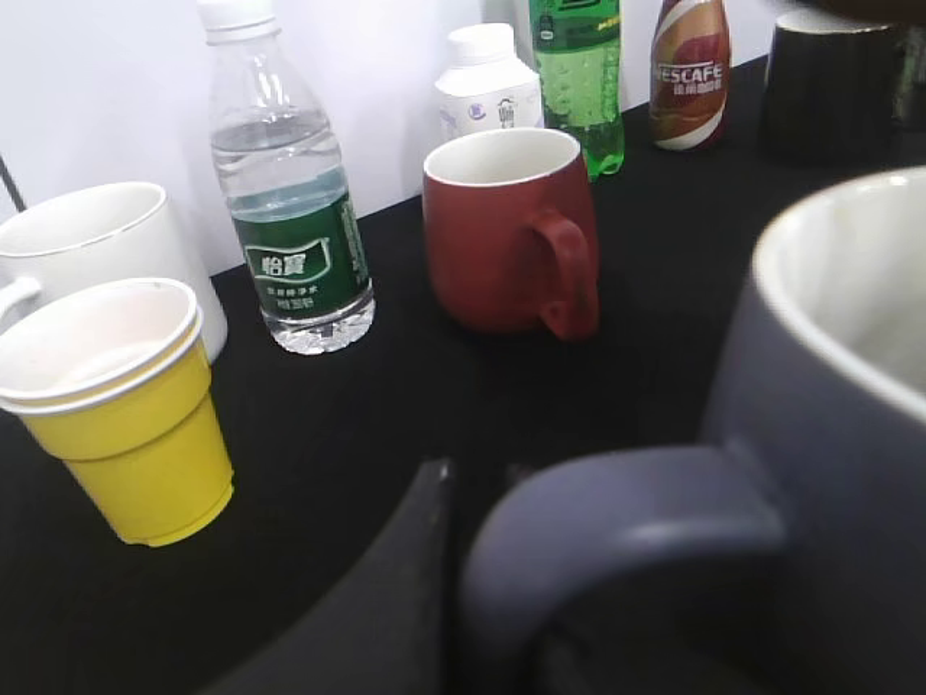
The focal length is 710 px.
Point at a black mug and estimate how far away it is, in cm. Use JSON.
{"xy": [839, 87], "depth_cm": 44.8}
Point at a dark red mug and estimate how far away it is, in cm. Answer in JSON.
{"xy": [507, 232], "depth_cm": 32.2}
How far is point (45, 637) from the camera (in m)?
0.24
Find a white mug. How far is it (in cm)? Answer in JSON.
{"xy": [87, 246], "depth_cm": 31.3}
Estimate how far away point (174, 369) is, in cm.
23.9
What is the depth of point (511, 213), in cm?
31.8
